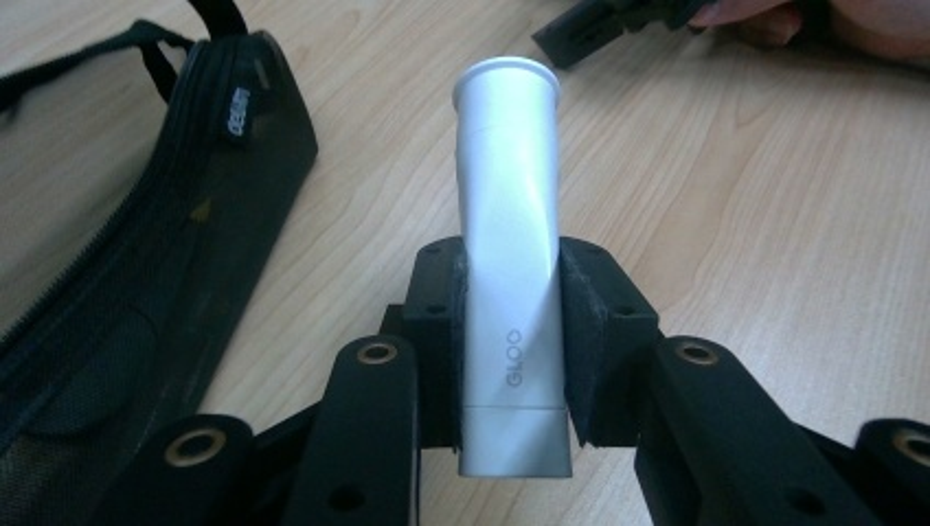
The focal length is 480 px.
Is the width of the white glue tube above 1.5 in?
no
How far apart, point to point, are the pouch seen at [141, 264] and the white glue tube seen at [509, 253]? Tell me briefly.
3.4 in or so.
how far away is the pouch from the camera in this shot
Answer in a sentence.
That's 4.4 in.
